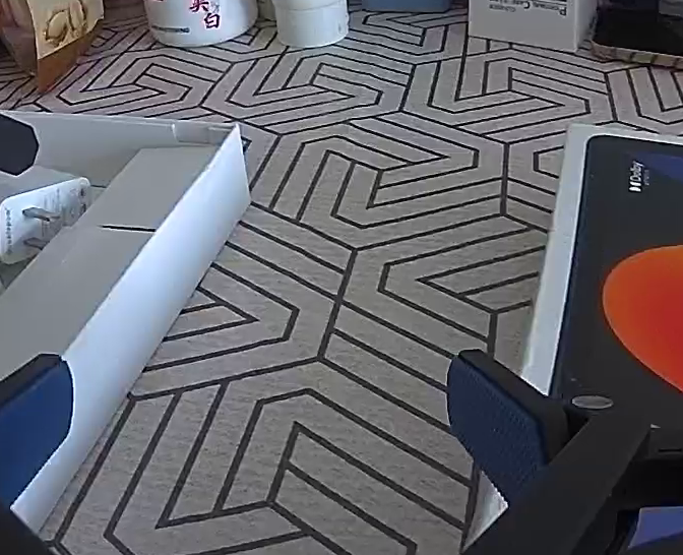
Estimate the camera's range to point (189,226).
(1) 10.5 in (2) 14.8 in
1
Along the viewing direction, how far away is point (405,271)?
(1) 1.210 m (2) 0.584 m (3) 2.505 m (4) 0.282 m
4
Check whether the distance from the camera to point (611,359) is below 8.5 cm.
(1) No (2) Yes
1
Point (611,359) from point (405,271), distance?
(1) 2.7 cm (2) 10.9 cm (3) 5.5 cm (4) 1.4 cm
2
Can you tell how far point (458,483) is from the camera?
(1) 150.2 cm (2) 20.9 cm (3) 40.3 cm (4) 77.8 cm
2
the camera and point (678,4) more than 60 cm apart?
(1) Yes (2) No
2
